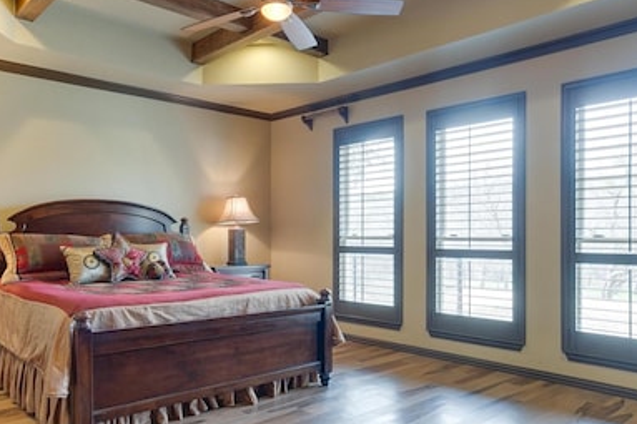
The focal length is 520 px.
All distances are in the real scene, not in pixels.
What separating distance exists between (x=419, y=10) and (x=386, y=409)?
313cm

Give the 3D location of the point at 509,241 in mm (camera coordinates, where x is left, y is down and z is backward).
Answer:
(-1599, 261, -4458)

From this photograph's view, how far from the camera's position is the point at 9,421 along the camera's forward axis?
9.88 feet

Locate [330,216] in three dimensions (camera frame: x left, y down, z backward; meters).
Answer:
(-0.12, 0.06, -5.85)

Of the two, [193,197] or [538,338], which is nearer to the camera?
[538,338]

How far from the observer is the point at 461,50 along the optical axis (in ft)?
14.4

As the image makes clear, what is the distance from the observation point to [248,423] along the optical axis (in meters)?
3.09

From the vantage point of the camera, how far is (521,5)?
12.5ft

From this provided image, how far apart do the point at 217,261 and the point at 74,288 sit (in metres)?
2.45

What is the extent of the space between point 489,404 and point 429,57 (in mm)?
2818

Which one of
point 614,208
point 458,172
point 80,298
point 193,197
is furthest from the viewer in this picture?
point 193,197

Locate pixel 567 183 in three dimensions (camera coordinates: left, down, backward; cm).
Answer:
(-190, -21, -412)

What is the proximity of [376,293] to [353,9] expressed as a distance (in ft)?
10.0

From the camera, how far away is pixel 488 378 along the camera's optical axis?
420cm

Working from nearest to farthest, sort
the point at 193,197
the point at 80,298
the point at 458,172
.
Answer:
1. the point at 80,298
2. the point at 458,172
3. the point at 193,197

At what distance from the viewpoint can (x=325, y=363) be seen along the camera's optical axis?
3902 millimetres

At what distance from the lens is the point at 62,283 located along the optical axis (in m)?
3.93

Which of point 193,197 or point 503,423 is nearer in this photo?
point 503,423

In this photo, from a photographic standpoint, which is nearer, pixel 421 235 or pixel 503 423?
pixel 503 423

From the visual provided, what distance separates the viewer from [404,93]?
520cm

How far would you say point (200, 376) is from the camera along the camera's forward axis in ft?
10.5

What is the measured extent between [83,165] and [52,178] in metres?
0.32

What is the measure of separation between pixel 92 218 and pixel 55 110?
1049 mm
